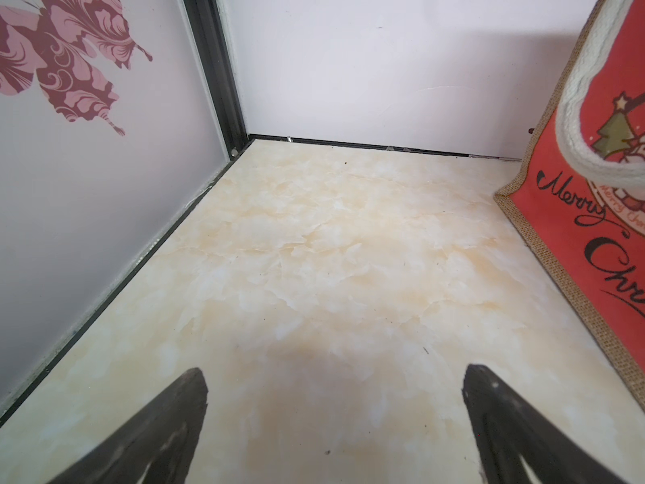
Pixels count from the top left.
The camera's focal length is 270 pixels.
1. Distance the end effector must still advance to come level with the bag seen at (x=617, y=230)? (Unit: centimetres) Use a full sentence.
Counting only the direction the gripper points, the bag seen at (x=617, y=230) is ahead of the jaw tips by 10.4 centimetres.
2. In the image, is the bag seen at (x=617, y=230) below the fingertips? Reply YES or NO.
NO.
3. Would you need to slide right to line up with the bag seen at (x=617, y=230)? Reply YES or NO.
YES
